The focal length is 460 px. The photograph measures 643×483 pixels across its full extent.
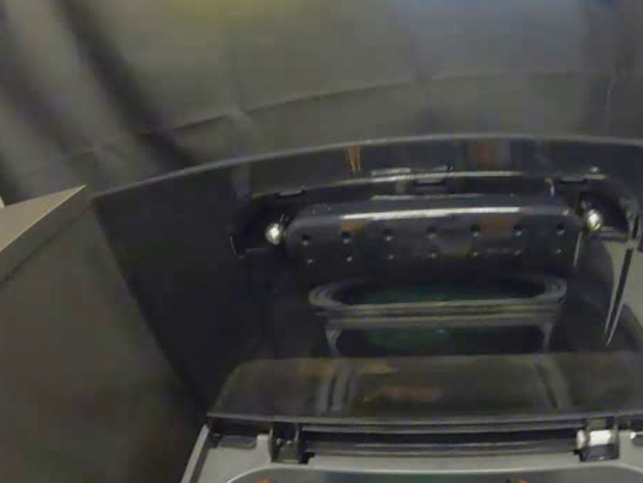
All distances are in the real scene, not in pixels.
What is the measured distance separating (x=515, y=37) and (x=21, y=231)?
2.341 feet

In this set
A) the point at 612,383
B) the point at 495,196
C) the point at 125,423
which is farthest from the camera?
the point at 125,423

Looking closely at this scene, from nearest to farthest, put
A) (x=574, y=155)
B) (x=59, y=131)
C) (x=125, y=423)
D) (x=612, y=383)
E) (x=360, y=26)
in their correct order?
(x=574, y=155) < (x=612, y=383) < (x=125, y=423) < (x=360, y=26) < (x=59, y=131)

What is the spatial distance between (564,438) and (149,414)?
0.293 metres

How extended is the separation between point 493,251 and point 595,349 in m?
0.100

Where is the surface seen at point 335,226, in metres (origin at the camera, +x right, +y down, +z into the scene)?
(0.006, -0.008, 0.213)

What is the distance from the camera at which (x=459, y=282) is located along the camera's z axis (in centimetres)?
21.8

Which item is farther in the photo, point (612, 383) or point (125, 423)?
point (125, 423)

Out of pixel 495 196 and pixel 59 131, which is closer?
pixel 495 196

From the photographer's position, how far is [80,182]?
2.893 feet

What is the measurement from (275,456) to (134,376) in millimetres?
123

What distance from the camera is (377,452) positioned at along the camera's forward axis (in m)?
0.280

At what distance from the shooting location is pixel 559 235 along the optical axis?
18.8cm

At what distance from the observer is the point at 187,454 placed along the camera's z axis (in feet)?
1.057

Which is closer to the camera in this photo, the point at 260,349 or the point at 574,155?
the point at 574,155

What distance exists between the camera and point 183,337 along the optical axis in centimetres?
29.4

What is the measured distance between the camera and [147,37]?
2.454 ft

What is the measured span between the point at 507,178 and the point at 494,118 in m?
0.587

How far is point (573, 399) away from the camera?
0.242 m

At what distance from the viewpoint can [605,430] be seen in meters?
0.230

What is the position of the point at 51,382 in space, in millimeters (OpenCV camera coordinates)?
(-164, 85, 227)

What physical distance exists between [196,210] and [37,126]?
2.741 ft

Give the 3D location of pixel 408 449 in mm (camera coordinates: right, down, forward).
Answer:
(55, 159, 275)
